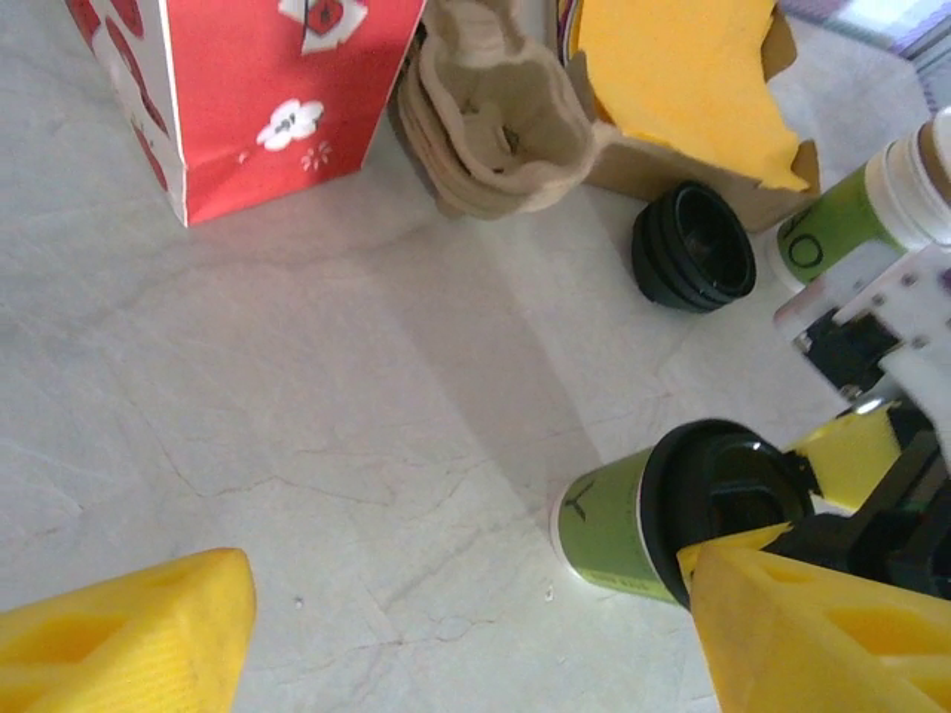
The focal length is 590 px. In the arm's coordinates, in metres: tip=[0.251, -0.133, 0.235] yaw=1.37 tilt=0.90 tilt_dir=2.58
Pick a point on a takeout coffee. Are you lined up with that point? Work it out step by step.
Takeout coffee: pixel (639, 520)
Where the gripper would land if it went straight down: (285, 582)
Error right in the image: about 0.127 m
Error up in the image: about 0.024 m
Image right, in the arm's axes = (cos(yaw), sin(yaw)) = (cos(1.37), sin(1.37)) = (0.199, 0.980)
Image up, in the arm's axes = (-sin(yaw), cos(yaw)) = (-0.980, 0.199)
Move = error right * image right + error up * image up = 0.127 * (0.199, 0.980) + 0.024 * (-0.980, 0.199) = (0.002, 0.129) m
Target = tip + move = (0.251, -0.133) + (0.002, 0.129) = (0.253, -0.004) m
Distance to move = sqrt(0.002^2 + 0.129^2) = 0.129 m
Lined up (within 0.02 m)? 0.129 >= 0.02, so no
